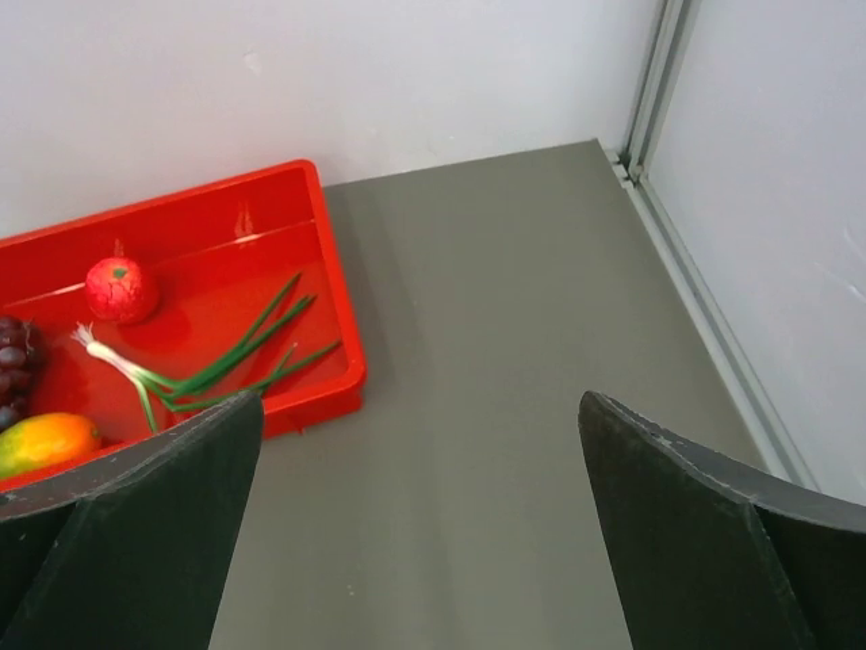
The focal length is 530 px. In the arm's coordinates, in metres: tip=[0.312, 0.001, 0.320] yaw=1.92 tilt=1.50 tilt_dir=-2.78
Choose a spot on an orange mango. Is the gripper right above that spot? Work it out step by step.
Orange mango: pixel (49, 439)
Going straight down, the gripper lands at: (467, 595)
Gap right in the image ≈ -0.340 m
Gap up in the image ≈ 0.111 m
Image right, in the arm's axes = (cos(yaw), sin(yaw)) = (cos(1.92), sin(1.92)) = (-0.342, 0.940)
Image up, in the arm's axes = (-sin(yaw), cos(yaw)) = (-0.940, -0.342)
Move = gap right * image right + gap up * image up = -0.340 * (-0.342, 0.940) + 0.111 * (-0.940, -0.342) = (0.012, -0.358) m
New position = tip + move = (0.312, 0.001) + (0.012, -0.358) = (0.324, -0.357) m
Distance to move = sqrt(0.012^2 + (-0.358)^2) = 0.358 m
Lined up (within 0.02 m)? 0.358 >= 0.02, so no
